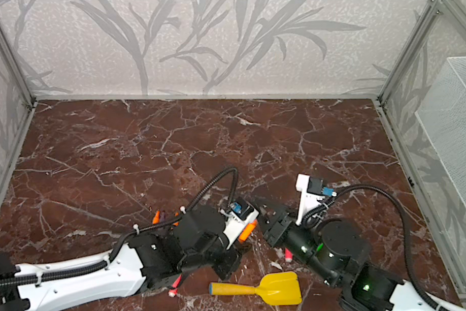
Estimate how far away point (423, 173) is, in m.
1.101
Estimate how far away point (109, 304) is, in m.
0.830
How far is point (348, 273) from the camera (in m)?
0.577
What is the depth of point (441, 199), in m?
1.016
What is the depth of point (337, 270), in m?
0.600
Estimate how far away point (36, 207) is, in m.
0.986
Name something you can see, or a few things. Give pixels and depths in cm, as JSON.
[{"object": "yellow toy shovel", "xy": [276, 288], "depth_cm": 84.0}]
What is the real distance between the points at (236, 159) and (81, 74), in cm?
56.9
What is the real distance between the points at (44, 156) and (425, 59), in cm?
114.2
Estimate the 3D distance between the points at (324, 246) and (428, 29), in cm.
79.8
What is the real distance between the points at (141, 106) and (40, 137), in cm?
32.4
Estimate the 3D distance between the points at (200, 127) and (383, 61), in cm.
61.6
